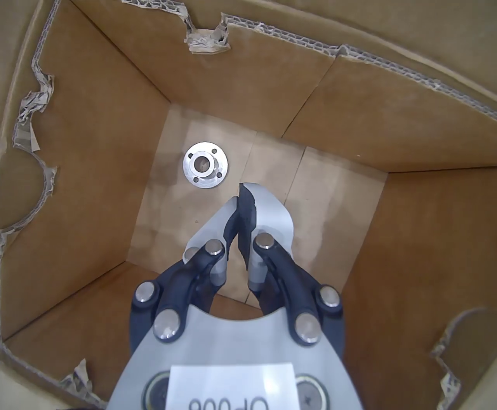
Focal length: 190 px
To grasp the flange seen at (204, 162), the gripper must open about 5.4 cm.
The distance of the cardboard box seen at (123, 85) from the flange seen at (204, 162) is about 10.8 cm.
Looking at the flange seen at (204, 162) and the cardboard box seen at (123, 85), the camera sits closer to the cardboard box.
